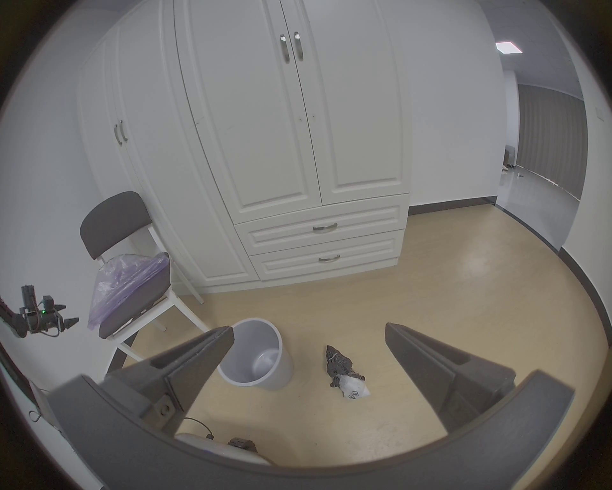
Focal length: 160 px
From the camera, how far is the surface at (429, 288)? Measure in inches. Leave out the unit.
28.5
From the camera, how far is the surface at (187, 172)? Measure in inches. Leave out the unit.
21.6
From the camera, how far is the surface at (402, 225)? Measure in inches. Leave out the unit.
28.8
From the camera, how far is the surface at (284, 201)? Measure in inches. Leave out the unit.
25.7
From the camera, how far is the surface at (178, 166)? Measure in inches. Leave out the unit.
20.8
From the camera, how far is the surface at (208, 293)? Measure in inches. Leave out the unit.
39.2
